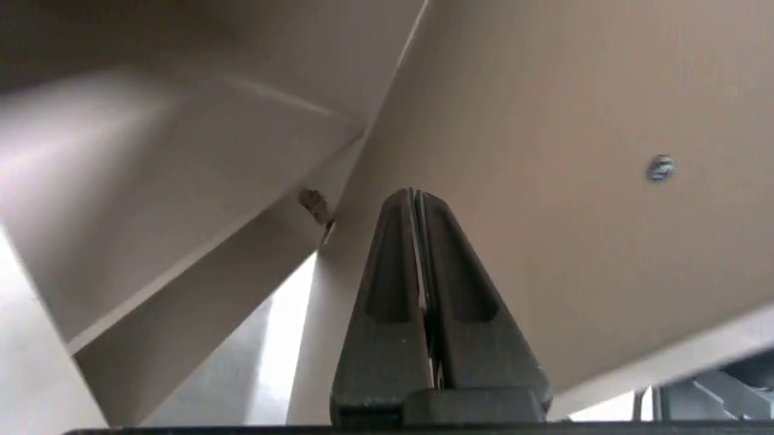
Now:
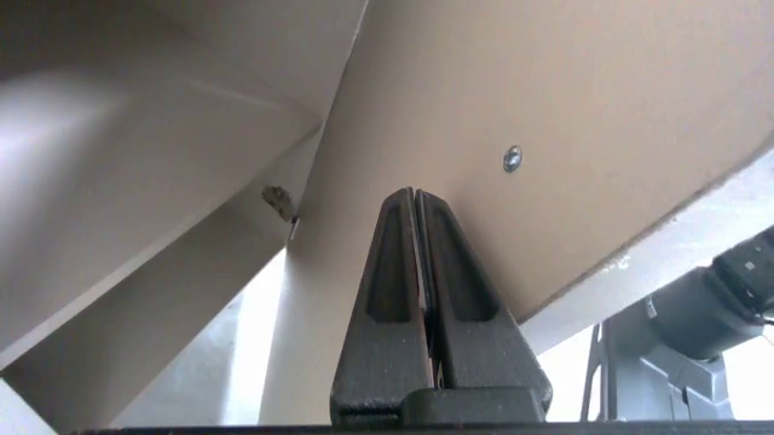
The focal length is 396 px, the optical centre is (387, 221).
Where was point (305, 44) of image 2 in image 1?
[357, 51]
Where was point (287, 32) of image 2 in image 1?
[340, 39]
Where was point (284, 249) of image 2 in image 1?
[315, 253]
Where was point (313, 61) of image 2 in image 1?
[364, 68]
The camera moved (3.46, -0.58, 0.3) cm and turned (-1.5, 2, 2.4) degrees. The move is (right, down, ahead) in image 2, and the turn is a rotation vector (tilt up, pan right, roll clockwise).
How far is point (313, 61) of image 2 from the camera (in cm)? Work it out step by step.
In image 1: (364, 68)
Lens distortion: small
Corrected for the turn = (364, 68) rotated by (1.5, -2, -2.4) degrees = (343, 57)
Disparity in x = 343 - 313 = 30 px
Pixels from centre = 343 - 387 = -44 px
Depth = (focal length * move right - pixels from centre * move ahead) / disparity = (396 * 3.46 - (-44) * 0.3) / 30 = (1370.16 - (-13.2)) / 30 = 1383.36 / 30 = 46.1 cm
